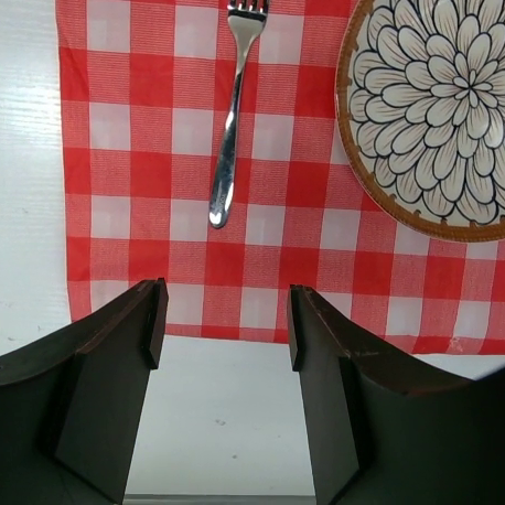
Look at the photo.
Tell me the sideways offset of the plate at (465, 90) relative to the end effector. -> right by 160 millimetres
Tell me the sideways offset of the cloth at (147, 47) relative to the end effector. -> left by 59 millimetres
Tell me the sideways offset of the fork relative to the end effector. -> right by 9 millimetres
